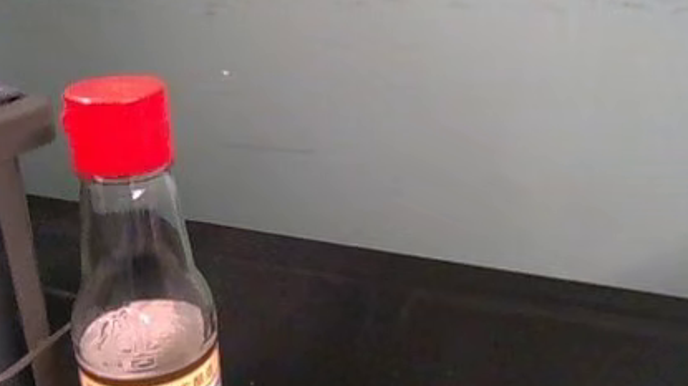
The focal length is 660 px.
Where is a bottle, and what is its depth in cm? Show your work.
Pixel: (143, 317)
Edge pixels: (78, 295), (206, 284)
Size in the image = √((206 - 78)² + (295 - 284)²) = 128 px
Real size ≈ 4.0 cm
Depth = focal length × real size / size in the image = 660 × 4.0 / 128 = 20.6 cm
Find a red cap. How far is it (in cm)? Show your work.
Pixel: (116, 118)
Edge pixels: (66, 132), (168, 121)
Size in the image = √((168 - 66)² + (132 - 121)²) = 103 px
Real size ≈ 3.0 cm
Depth = focal length × real size / size in the image = 660 × 3.0 / 103 = 19.2 cm
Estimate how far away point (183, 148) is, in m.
0.830
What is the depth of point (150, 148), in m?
0.195
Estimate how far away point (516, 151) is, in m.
0.693
